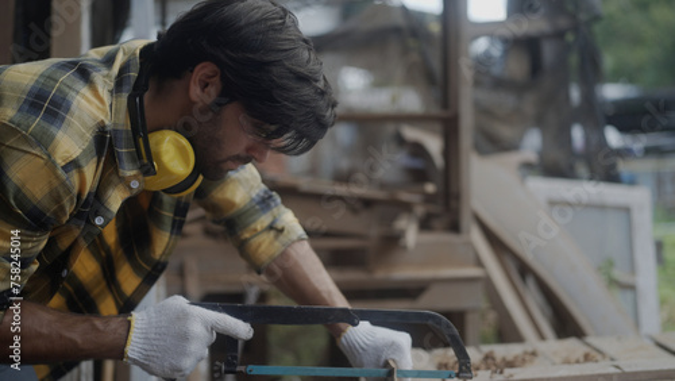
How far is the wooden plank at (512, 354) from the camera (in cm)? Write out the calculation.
Opposite edges: (473, 360), (548, 356)
Real size ≈ 26.7 cm
Size in pixels = √((548 - 473)² + (360 - 356)²) = 75 px
Focal length ≈ 610 px
Distance from the camera = focal length · real size / size in pixels = 610 · 26.7 / 75 = 217.2 cm
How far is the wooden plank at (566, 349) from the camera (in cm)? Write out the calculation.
Opposite edges: (534, 344), (608, 359)
Real size ≈ 26.9 cm
Size in pixels = √((608 - 534)² + (359 - 344)²) = 76 px
Distance from the camera = focal length · real size / size in pixels = 610 · 26.9 / 76 = 215.9 cm
